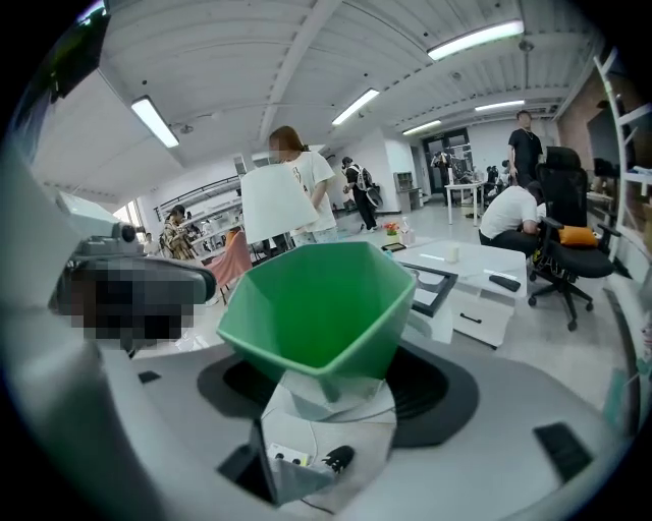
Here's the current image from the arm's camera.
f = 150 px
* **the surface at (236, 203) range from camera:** 2853 millimeters
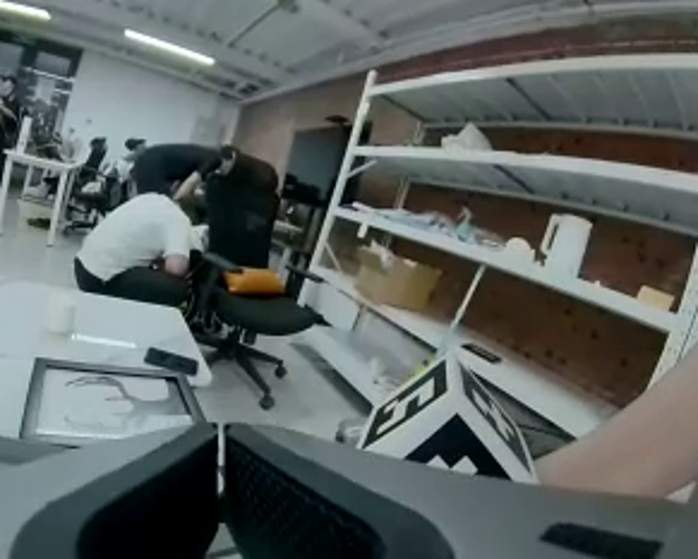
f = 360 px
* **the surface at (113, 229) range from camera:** 1503 millimeters
